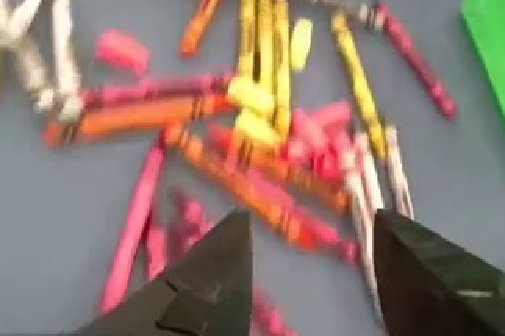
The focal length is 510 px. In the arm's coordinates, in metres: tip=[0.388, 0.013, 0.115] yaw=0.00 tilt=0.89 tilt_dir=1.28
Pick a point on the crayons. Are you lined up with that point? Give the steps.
Crayons: at (179, 113)
Where the gripper would land if lowered straight down: (189, 329)
Error right in the image ≈ -0.014 m
Error up in the image ≈ 0.097 m
Image right, in the arm's axes = (cos(yaw), sin(yaw)) = (cos(0.00), sin(0.00)) = (1.000, 0.000)
Image up, in the arm's axes = (-sin(yaw), cos(yaw)) = (0.000, 1.000)
Move = error right × image right + error up × image up = -0.014 × (1.000, 0.000) + 0.097 × (0.000, 1.000) = (-0.014, 0.097) m
Goal = tip + move = (0.388, 0.013) + (-0.014, 0.097) = (0.374, 0.110) m
Length of the move = √((-0.014)² + 0.097²) = 0.098 m
Lined up (within 0.02 m)? 0.098 ≥ 0.02, so no
